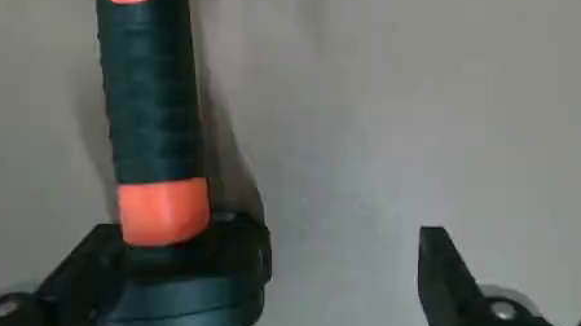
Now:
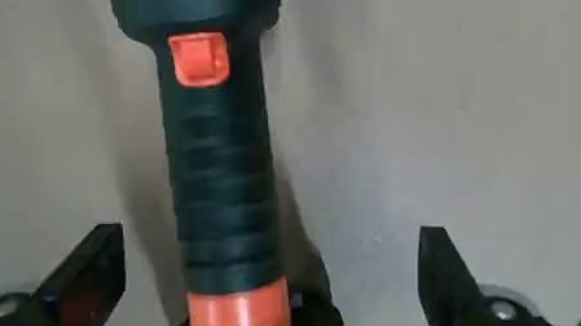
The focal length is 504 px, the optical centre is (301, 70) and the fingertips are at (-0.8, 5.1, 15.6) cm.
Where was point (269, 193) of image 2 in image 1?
[189, 101]
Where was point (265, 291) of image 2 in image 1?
[182, 184]
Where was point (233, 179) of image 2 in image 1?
[155, 84]
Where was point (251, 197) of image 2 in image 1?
[171, 102]
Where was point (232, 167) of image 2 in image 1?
[154, 74]
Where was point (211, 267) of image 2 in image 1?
[134, 159]
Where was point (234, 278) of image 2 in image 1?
[154, 170]
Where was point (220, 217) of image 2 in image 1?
[143, 117]
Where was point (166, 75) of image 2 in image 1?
out of view
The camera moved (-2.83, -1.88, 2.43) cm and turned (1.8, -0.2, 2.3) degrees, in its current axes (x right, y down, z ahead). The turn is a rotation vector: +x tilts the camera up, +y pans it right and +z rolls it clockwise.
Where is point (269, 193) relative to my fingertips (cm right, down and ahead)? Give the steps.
Match in image 1: (189, 101)
Lens distortion: small
Without the rotation = (189, 101) rotated by (-1.8, 0.2, -2.3) degrees = (192, 121)
Shift in x = 192 - 269 = -77 px
Pixels from centre = 192 - 301 = -109 px
Depth = (focal length * move right - pixels from centre * move ahead) / shift = (504 * (-2.83) - (-109) * 2.43) / (-77) = (-1426.32 - (-264.87)) / (-77) = -1161.45 / (-77) = 15.1 cm
Right of the camera = (x - centre x) * depth / focal length = (269 - 301) * 15.1 / 504 = -1.0 cm
Down from the camera = (y - centre y) * depth / focal length = (193 - 70) * 15.1 / 504 = 3.7 cm
From the fingertips = (right, down, depth) - fingertips = (-1.0, 3.7, 15.1) - (-0.8, 5.1, 15.6) = (-0.2, -1.4, -0.5) cm
If I closed now, would that point be between the fingertips? maybe
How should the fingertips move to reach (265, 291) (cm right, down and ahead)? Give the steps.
Match in image 1: (182, 184)
Lens distortion: small
Without the rotation = (182, 184) rotated by (-1.8, 0.2, -2.3) degrees = (188, 205)
Shift in y = 205 - 291 = -86 px
Pixels from centre = 205 - 70 = 135 px
Depth = (focal length * move down - pixels from centre * move ahead) / shift = (504 * (-1.88) - 135 * 2.43) / (-86) = (-947.52 - 328.05) / (-86) = -1275.57 / (-86) = 14.8 cm
Right of the camera = (x - centre x) * depth / focal length = (265 - 301) * 14.8 / 504 = -1.1 cm
Down from the camera = (y - centre y) * depth / focal length = (291 - 70) * 14.8 / 504 = 6.5 cm
From the fingertips = (right, down, depth) - fingertips = (-1.1, 6.5, 14.8) - (-0.8, 5.1, 15.6) = (-0.3, 1.4, -0.8) cm
If I closed now, would that point be between the fingertips? maybe
